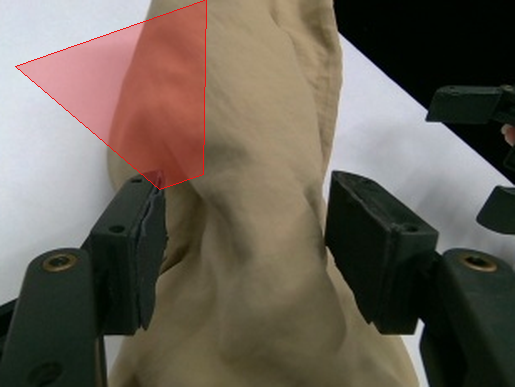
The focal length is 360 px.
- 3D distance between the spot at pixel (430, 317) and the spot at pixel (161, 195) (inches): 3
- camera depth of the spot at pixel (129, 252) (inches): 3
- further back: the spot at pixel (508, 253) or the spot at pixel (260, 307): spot at pixel (508, 253)
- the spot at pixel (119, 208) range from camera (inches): 3
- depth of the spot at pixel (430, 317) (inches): 3
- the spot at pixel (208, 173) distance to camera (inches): 4
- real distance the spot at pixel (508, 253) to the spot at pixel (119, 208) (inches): 14
